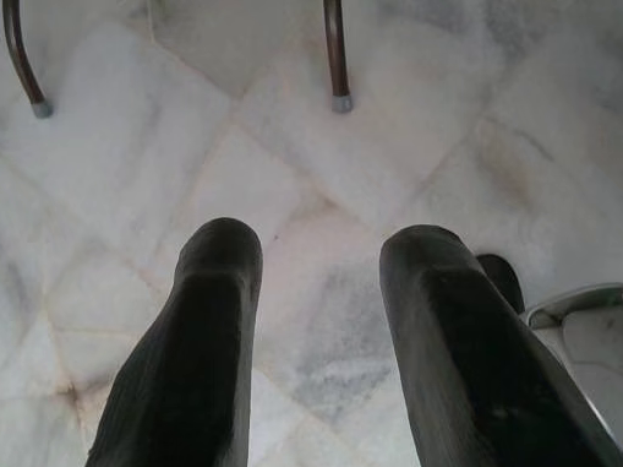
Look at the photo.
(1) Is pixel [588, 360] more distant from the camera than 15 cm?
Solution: yep
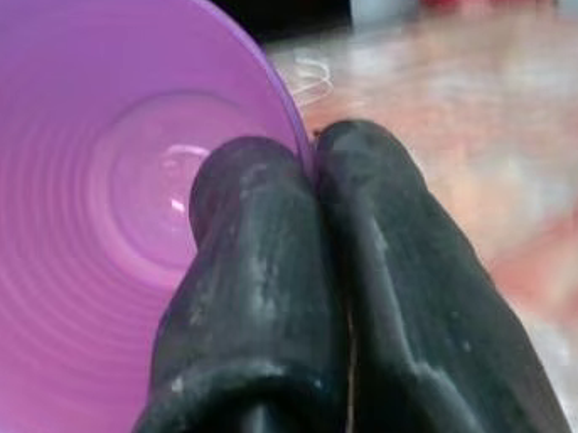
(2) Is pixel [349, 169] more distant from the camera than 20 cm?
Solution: nope
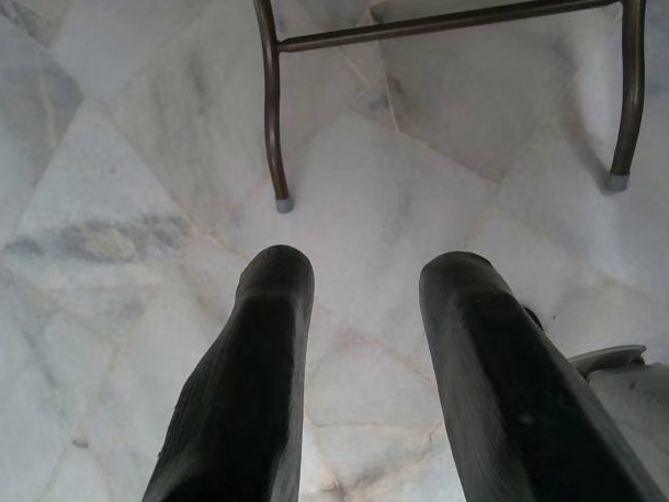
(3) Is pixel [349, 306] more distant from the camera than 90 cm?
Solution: nope
